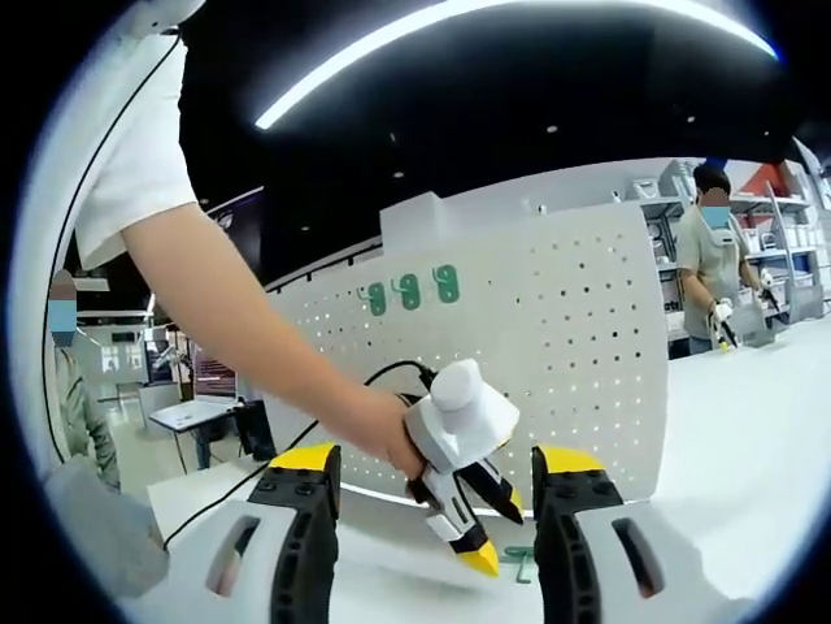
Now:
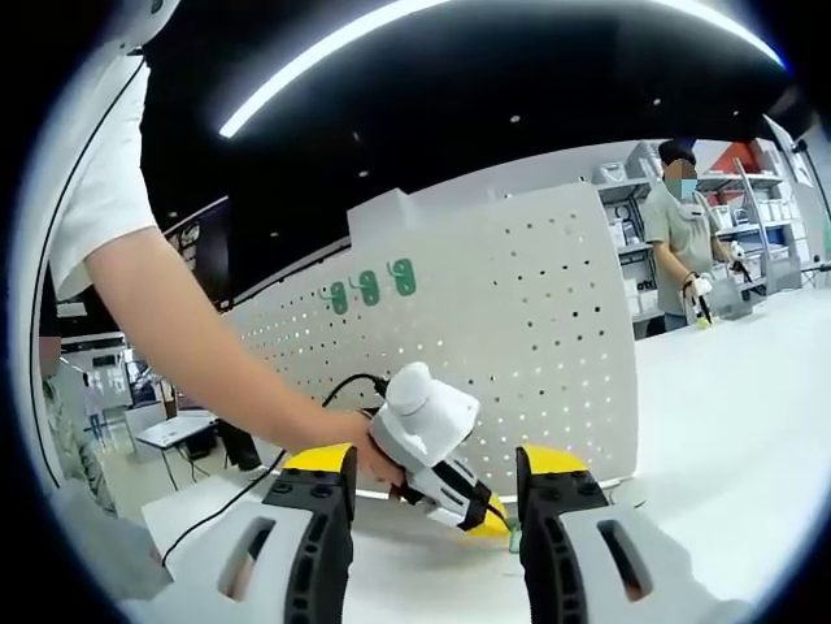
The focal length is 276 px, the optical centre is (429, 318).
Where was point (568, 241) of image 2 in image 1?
[612, 260]
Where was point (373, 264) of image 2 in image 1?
[415, 268]
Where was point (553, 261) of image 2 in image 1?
[597, 279]
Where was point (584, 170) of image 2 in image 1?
[618, 186]
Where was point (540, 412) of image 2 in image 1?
[571, 430]
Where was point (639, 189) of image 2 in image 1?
[671, 207]
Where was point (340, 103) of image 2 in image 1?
[378, 103]
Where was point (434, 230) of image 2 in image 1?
[480, 239]
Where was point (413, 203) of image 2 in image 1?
[446, 208]
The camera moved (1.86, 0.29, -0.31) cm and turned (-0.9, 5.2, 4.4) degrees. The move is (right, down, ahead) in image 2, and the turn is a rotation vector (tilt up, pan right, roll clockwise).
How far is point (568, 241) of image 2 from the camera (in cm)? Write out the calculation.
Match in image 1: (612, 260)
Lens distortion: too large to triangulate
Estimated depth ≈ 26.1 cm
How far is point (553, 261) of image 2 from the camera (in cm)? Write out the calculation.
Match in image 1: (597, 279)
Lens distortion: too large to triangulate
Estimated depth ≈ 26.8 cm
